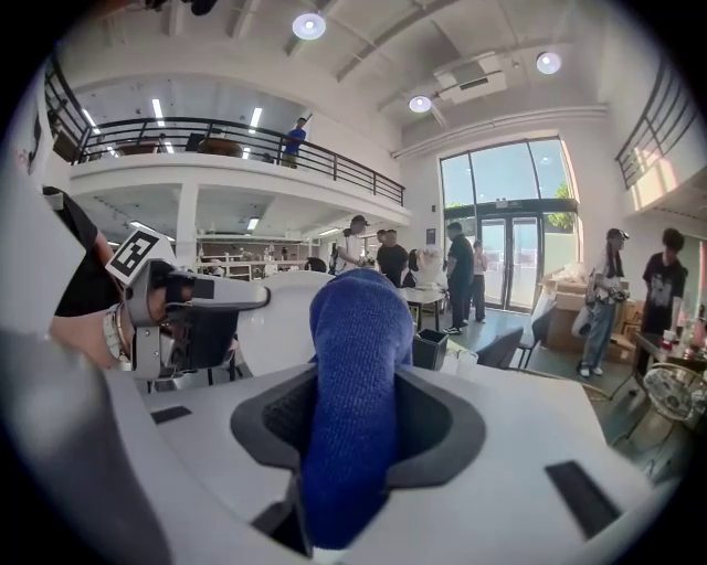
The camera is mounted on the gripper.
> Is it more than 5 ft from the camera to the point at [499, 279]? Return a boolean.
True
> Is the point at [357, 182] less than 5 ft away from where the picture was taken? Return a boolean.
False
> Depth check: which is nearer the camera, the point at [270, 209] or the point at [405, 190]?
The point at [270, 209] is closer.
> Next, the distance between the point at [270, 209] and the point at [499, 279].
Looks like 19.1 ft.
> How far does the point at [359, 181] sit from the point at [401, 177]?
It comes to 6.6 ft.
